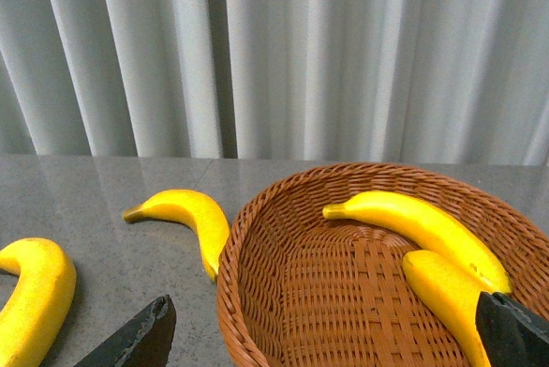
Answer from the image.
In which lateral direction, left or right, does the wicker basket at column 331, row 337 sit relative to the gripper? Tell me briefly.
Easy: right.
Say how far the tool tip is from the basket banana at column 408, row 215. Answer in millimeters. Tell me briefly.
Roughly 295 millimetres.
how far do I still have to push forward to be even with the wicker basket
Answer in millimeters. Tell me briefly.
121 millimetres more.
